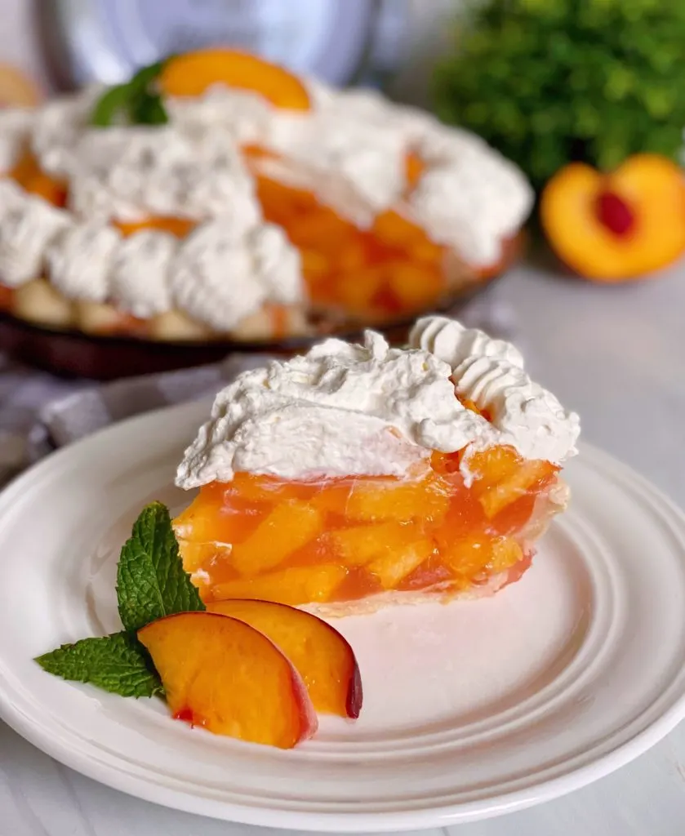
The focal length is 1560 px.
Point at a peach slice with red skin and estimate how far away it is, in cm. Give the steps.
Pixel: (229, 679)
Edge pixels: (146, 625), (313, 732)
Span in the image = sqrt((313 - 146)**2 + (732 - 625)**2) = 198 px
Physical span ~ 5.0 cm
Distance from the camera = focal length * physical span / span in the image = 1560 * 5.0 / 198 = 39.4 cm
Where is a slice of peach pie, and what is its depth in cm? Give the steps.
Pixel: (375, 474)
Edge pixels: (174, 524), (579, 427)
Span in the image = sqrt((579 - 174)**2 + (524 - 427)**2) = 416 px
Physical span ~ 11.7 cm
Distance from the camera = focal length * physical span / span in the image = 1560 * 11.7 / 416 = 43.9 cm
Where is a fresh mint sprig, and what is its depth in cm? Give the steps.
Pixel: (137, 610)
Edge pixels: (97, 687), (167, 509)
Span in the image = sqrt((167 - 97)**2 + (687 - 509)**2) = 191 px
Physical span ~ 5.1 cm
Distance from the camera = focal length * physical span / span in the image = 1560 * 5.1 / 191 = 41.7 cm
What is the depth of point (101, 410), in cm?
56.5
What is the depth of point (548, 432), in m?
0.43
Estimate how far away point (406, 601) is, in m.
0.45
